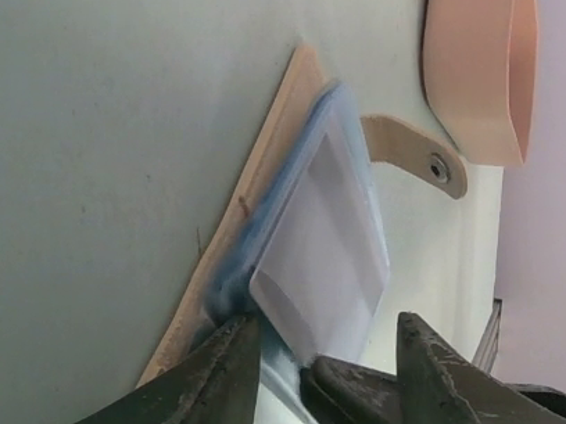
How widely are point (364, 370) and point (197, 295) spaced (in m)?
0.06

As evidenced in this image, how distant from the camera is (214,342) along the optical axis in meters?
0.12

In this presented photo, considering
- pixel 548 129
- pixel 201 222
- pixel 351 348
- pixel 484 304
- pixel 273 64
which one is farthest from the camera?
pixel 548 129

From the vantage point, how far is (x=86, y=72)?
10.4 cm

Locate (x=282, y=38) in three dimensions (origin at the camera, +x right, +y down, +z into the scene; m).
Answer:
(0.000, -0.047, 0.166)

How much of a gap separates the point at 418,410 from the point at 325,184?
8.5 cm

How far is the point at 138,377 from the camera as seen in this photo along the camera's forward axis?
121 millimetres

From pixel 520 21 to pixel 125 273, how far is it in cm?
37.2

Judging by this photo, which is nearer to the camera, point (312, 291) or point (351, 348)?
point (312, 291)

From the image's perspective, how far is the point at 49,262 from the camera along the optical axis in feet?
0.33

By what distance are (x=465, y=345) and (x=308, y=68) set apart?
43.4 centimetres

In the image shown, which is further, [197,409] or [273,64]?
[273,64]

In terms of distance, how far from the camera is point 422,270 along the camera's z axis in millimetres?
350

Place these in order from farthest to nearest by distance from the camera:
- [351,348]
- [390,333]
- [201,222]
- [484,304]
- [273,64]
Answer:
[484,304]
[390,333]
[351,348]
[273,64]
[201,222]

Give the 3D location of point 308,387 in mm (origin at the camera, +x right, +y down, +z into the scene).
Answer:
(7, 48, 161)

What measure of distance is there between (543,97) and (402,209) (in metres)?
0.52

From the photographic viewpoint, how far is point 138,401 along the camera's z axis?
0.297ft

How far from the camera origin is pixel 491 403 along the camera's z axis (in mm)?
83

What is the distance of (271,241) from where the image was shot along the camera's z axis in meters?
0.15

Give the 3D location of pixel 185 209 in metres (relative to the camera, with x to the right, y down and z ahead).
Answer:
(-0.021, 0.000, 0.131)

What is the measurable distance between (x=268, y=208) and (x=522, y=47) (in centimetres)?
34.7

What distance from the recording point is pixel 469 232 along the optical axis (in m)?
0.50

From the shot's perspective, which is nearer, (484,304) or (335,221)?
(335,221)
